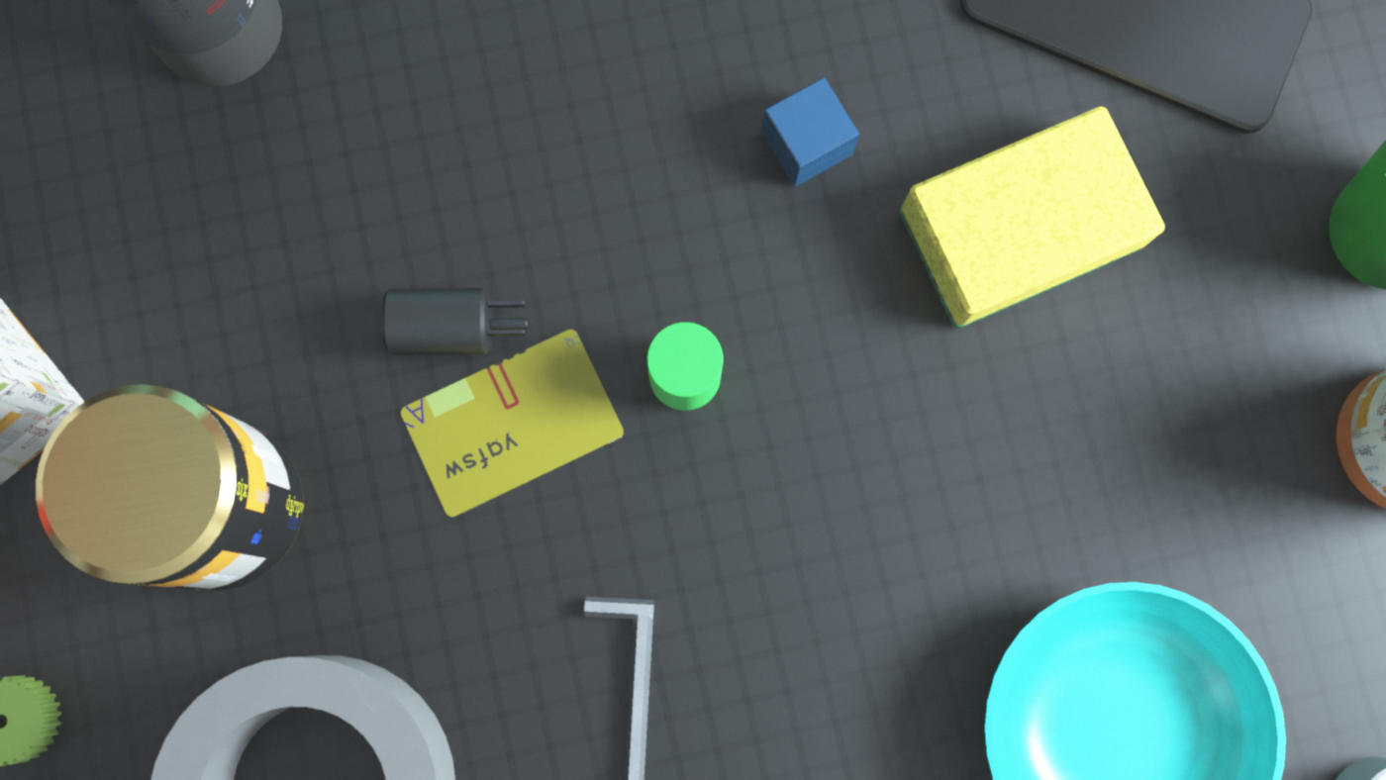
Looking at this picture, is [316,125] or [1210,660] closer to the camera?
[1210,660]

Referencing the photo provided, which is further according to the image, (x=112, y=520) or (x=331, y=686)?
(x=331, y=686)

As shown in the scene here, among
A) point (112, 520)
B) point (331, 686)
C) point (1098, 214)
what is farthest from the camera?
point (1098, 214)

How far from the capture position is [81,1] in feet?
2.311

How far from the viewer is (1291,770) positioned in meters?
0.653

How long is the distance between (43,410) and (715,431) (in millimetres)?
285

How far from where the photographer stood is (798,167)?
66.6cm

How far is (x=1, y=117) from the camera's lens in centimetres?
69.6

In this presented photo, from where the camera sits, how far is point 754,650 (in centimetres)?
66.0

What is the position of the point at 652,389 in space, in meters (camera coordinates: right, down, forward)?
(-0.018, 0.000, 0.674)

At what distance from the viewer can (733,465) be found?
0.672m

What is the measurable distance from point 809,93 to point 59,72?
0.344 m

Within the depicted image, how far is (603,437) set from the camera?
67.3 cm

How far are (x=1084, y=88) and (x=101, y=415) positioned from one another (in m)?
0.448

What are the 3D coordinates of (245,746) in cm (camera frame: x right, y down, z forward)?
(-19.2, 15.3, 65.1)

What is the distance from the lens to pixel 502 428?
2.210 ft

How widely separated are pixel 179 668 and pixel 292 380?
13.4cm
